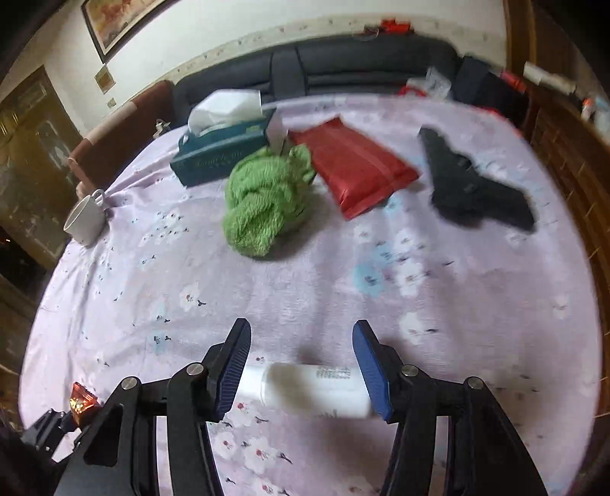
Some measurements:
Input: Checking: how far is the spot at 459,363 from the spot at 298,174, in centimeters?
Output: Around 18.1 cm.
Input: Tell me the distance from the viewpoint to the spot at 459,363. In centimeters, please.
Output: Around 11.5 cm.
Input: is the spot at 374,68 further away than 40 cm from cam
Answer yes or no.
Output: Yes.
